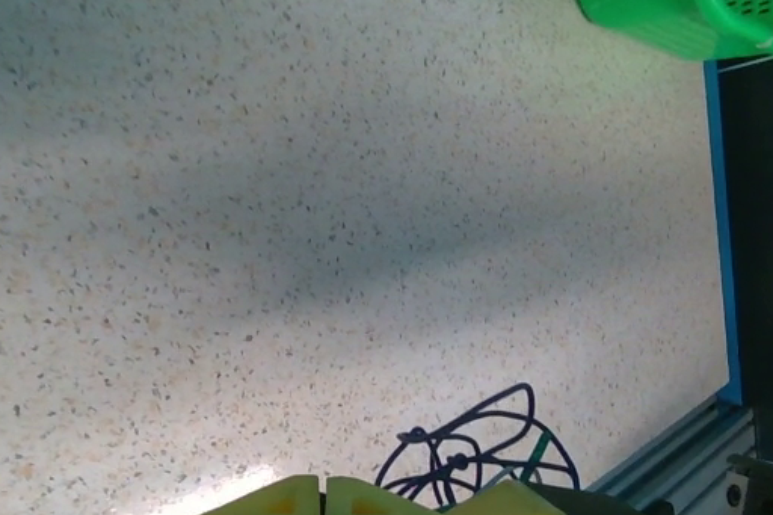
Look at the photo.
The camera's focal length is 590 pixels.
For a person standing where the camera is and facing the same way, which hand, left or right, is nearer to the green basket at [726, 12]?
right

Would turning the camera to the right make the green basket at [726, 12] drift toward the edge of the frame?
no

